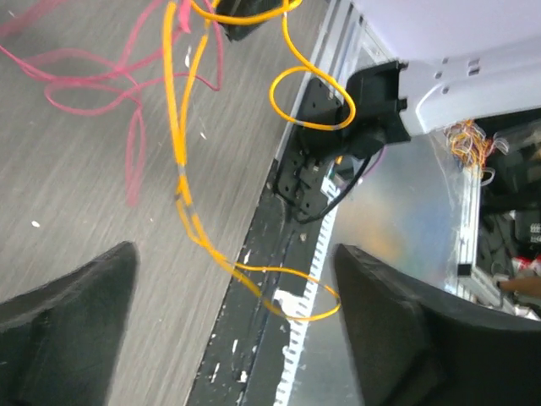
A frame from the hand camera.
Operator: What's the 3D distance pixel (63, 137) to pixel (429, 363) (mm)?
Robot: About 314 mm.
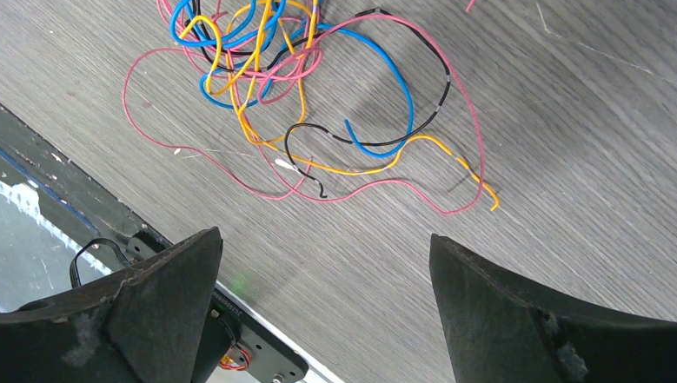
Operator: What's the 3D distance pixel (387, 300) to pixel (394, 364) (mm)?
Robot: About 70 mm.
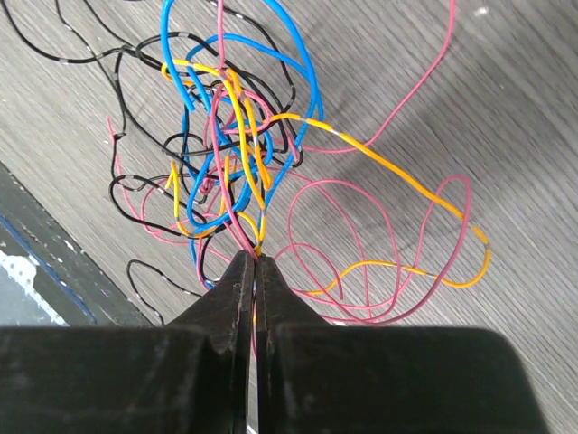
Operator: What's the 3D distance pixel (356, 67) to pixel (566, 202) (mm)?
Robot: About 95 mm.
